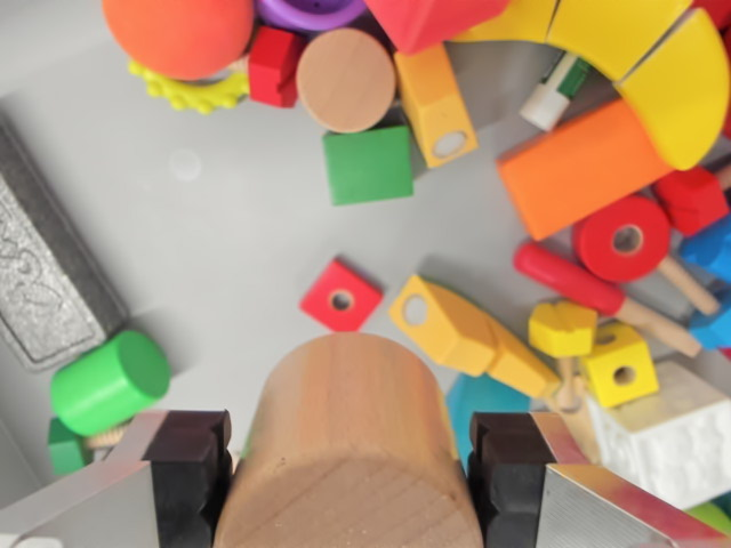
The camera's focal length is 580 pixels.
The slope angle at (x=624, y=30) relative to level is 22 degrees.
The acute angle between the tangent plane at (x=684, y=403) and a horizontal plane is 87 degrees.
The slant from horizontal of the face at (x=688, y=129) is 24 degrees.
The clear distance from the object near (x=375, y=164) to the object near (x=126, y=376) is 5.2 inches.
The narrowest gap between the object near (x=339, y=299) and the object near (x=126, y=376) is 3.2 inches.
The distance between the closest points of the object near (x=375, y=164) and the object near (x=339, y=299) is 1.6 inches.
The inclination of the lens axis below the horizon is 73 degrees.
